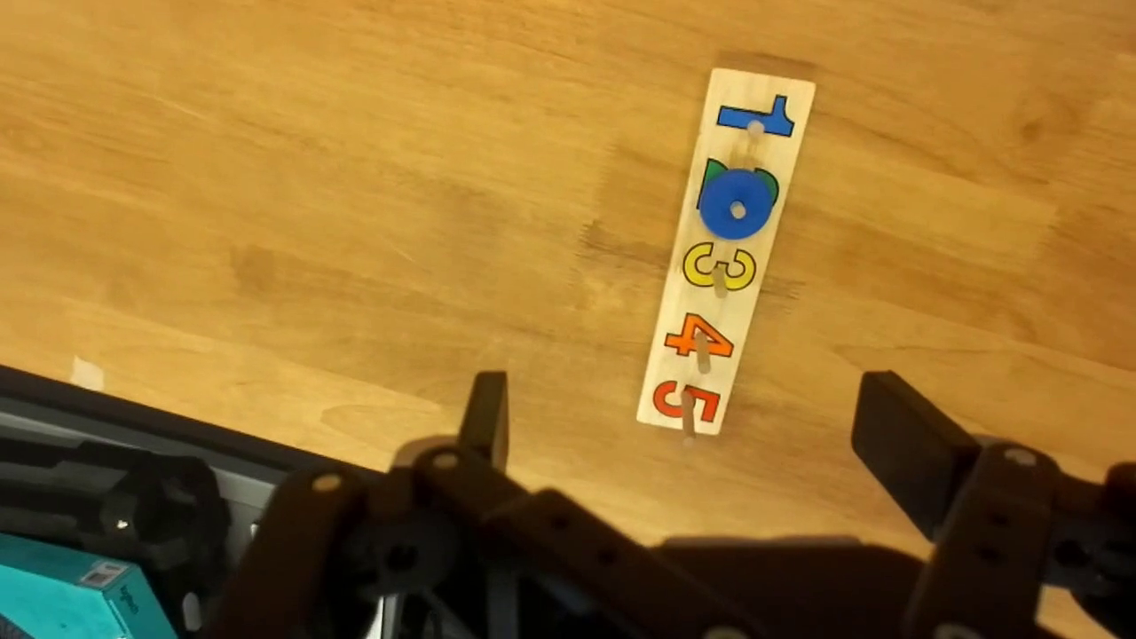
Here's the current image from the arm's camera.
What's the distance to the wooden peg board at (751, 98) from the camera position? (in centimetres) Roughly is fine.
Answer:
Approximately 34 centimetres.
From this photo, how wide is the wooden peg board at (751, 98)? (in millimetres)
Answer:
Approximately 54 millimetres.
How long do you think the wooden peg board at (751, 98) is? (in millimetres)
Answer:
Approximately 191 millimetres.
